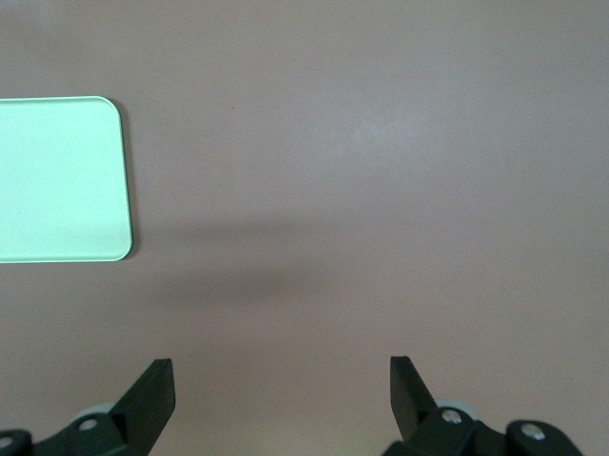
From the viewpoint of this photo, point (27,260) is 62.3 cm away.
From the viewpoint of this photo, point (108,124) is 58.3 cm away.
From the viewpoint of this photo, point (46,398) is 66.4 cm away.
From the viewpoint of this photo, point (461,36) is 54.6 cm away.
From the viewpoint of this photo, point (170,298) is 62.6 cm away.
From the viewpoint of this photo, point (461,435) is 9.6 cm away.
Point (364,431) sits 65.2 cm from the camera.
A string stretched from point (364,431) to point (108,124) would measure 67.8 cm.
